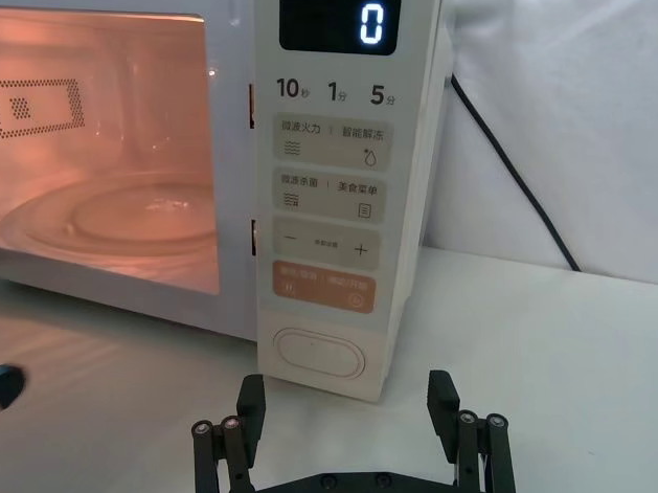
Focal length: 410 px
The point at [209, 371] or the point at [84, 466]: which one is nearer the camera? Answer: point at [84, 466]
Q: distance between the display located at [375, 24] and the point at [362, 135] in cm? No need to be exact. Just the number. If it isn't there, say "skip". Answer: 5
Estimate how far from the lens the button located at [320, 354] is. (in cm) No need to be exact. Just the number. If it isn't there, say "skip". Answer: 25
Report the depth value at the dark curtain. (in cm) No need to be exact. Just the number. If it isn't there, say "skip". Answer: skip
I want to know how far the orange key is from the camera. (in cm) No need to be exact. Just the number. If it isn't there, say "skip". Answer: 23
